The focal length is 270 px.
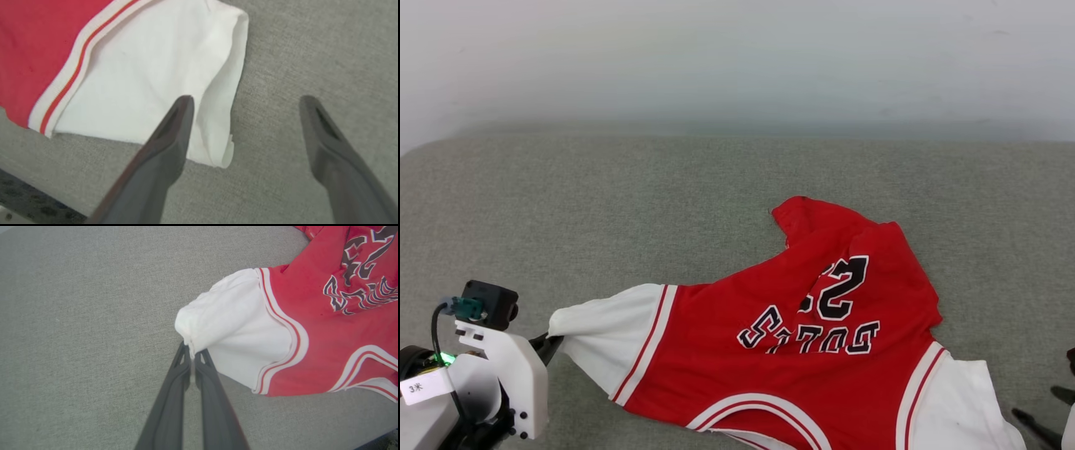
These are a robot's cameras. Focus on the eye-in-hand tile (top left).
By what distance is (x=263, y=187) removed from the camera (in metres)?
0.179

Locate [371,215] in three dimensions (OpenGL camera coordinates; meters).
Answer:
(0.041, -0.026, -0.061)

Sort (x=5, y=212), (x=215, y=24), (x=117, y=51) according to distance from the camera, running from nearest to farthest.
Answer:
1. (x=215, y=24)
2. (x=117, y=51)
3. (x=5, y=212)

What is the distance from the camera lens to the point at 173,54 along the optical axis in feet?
0.559

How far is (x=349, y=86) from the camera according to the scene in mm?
170

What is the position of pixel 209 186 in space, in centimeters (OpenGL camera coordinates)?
(0.7, -5.0, -18.5)

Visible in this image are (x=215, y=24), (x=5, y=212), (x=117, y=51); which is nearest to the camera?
(x=215, y=24)

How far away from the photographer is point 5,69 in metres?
0.198

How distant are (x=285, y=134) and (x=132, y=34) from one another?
0.396 ft

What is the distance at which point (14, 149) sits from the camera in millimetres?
211

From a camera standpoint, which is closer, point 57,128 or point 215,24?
point 215,24

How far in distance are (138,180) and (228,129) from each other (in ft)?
0.337

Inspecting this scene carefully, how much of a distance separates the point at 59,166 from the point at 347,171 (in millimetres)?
192

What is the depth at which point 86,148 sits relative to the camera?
19.9 centimetres

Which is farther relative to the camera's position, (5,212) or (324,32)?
(5,212)

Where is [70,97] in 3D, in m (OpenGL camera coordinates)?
(-0.084, 0.010, -0.192)

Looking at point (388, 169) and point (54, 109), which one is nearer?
point (388, 169)

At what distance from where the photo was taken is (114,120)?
7.39 inches

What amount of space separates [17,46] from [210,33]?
0.135m

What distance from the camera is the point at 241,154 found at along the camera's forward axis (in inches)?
7.10

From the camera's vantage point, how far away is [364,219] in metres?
0.061

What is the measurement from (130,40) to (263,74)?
91 millimetres

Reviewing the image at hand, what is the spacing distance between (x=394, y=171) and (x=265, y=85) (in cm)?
10.6
